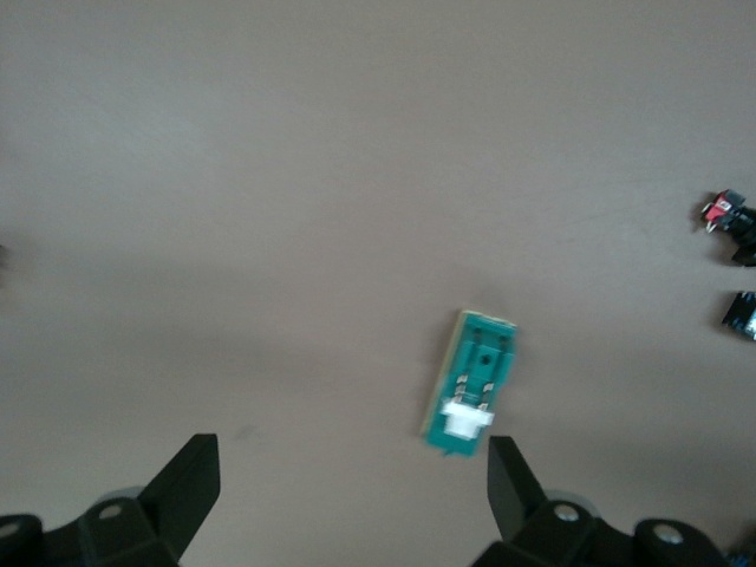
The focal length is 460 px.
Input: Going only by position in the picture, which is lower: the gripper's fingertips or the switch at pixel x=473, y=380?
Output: the gripper's fingertips
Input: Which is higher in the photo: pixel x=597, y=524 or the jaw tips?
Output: the jaw tips
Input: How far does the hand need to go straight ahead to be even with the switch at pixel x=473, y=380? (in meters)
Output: 0.199 meters
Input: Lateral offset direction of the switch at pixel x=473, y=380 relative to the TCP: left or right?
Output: right
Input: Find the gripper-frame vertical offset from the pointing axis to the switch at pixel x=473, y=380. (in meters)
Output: down 0.029 meters
